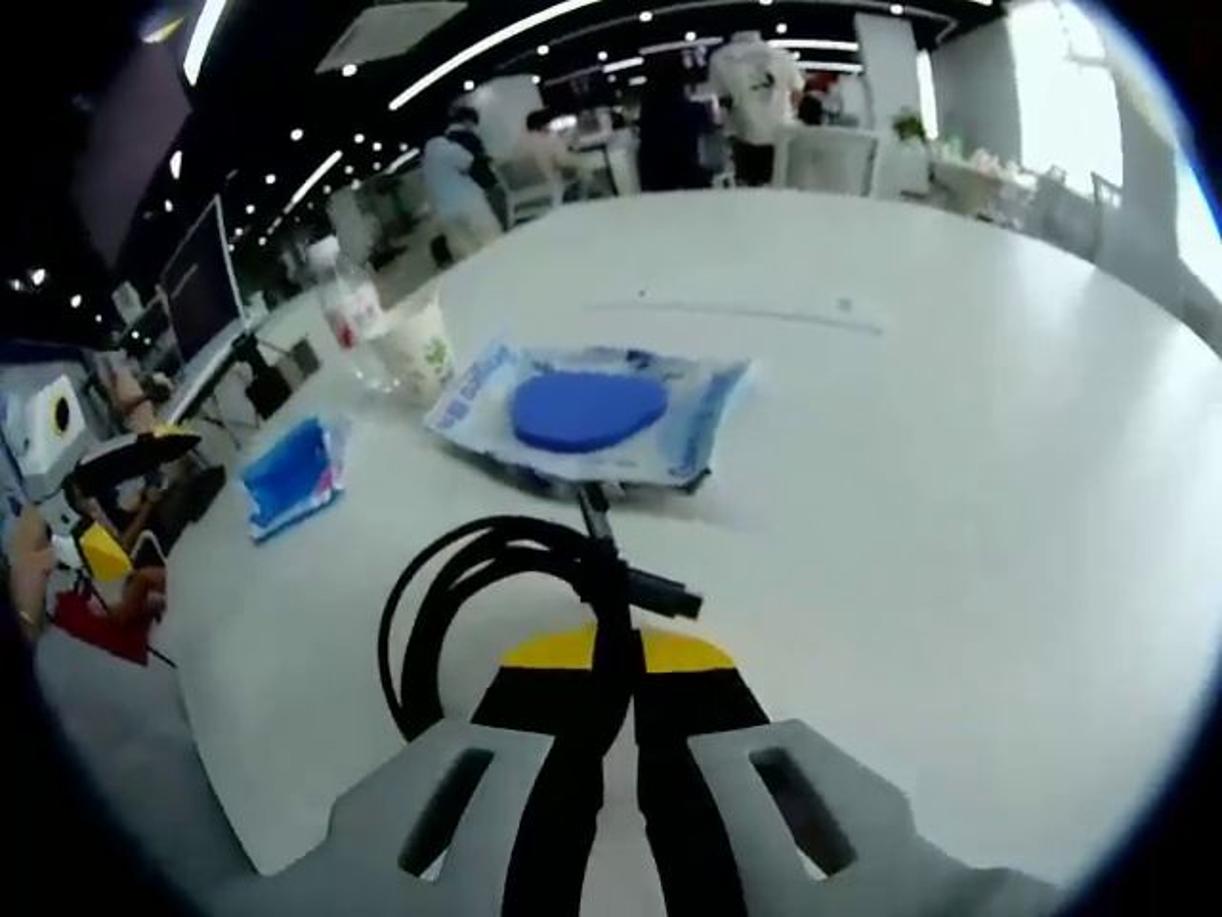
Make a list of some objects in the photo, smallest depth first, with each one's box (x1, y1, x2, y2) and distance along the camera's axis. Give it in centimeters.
1. paper cup: [369, 283, 454, 407], 28.0 cm
2. blue wet wipes pack: [241, 416, 349, 543], 28.0 cm
3. blue wet wipes pack: [426, 340, 748, 489], 28.2 cm
4. clear plastic bottle: [307, 237, 395, 392], 30.0 cm
5. white chair: [773, 126, 880, 197], 99.2 cm
6. white chair: [495, 157, 563, 229], 240.6 cm
7. black monitor: [577, 109, 603, 136], 245.8 cm

